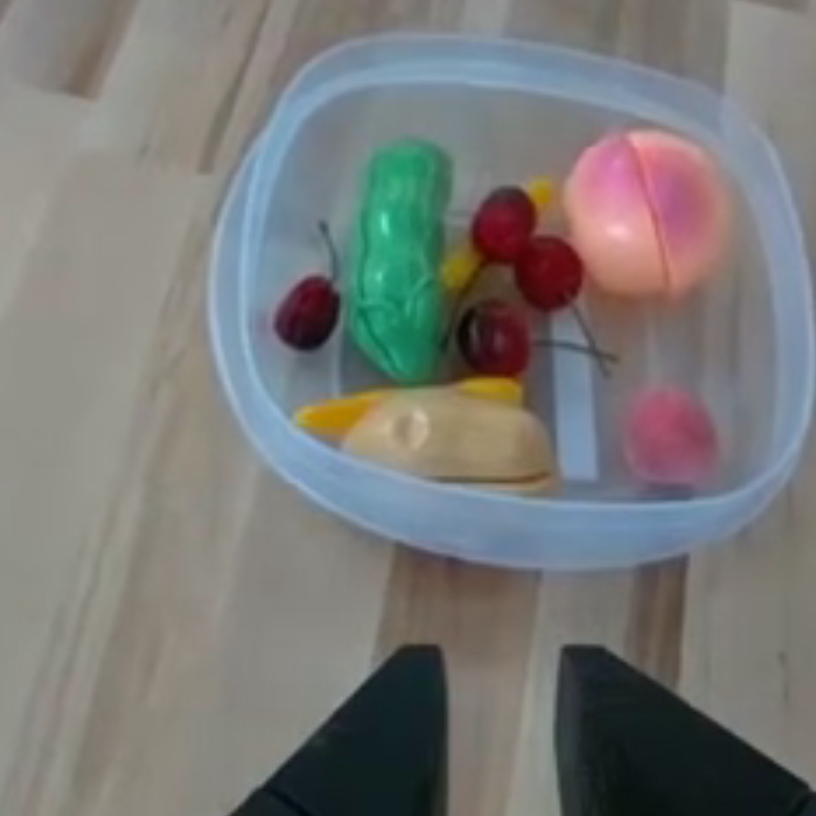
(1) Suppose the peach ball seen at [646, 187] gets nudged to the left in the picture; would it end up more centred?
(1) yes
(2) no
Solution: 1
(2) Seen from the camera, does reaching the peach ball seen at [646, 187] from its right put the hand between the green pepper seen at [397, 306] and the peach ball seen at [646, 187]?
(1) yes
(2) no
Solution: 2
